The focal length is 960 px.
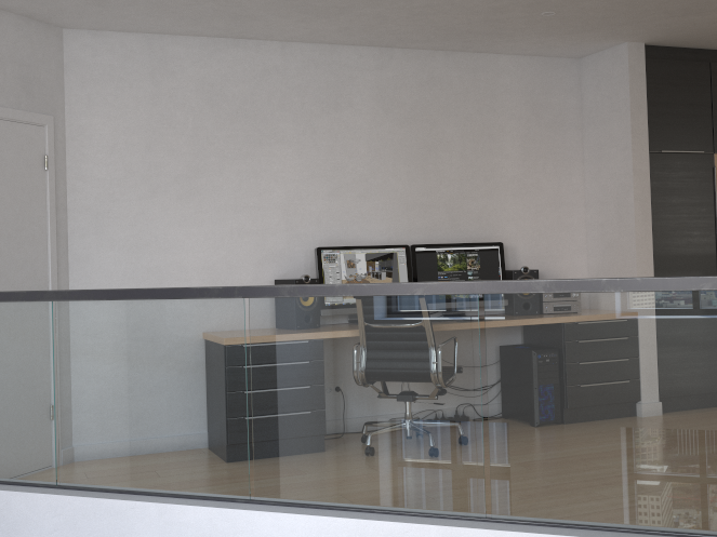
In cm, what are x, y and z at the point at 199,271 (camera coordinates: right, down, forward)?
(-104, 2, 630)

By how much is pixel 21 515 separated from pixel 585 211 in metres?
4.72

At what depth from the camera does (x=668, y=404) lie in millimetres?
3342

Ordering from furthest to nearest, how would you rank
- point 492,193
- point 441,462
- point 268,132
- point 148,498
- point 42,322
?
point 492,193
point 268,132
point 42,322
point 148,498
point 441,462

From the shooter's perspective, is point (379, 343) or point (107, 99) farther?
point (107, 99)

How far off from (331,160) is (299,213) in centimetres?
44

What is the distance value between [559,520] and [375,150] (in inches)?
147

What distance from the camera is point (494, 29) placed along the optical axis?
6343 mm

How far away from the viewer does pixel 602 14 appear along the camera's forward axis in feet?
19.7

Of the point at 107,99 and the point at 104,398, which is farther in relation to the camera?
the point at 107,99

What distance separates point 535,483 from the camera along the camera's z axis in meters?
3.54

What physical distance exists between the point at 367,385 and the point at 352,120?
3260 millimetres

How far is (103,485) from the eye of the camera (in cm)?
432

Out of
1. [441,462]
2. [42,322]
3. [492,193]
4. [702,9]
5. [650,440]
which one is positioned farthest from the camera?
[492,193]

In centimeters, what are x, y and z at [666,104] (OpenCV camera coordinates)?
(226, -121, 696)

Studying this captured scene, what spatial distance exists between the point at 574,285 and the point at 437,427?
764mm

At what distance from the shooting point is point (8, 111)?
554 cm

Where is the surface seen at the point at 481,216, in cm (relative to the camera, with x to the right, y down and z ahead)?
(91, -38, 707)

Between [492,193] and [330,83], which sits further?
[492,193]

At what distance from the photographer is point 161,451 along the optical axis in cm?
419

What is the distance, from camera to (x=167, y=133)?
6.22m

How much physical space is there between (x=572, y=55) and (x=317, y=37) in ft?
6.88

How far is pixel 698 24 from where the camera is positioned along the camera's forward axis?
6.35 metres
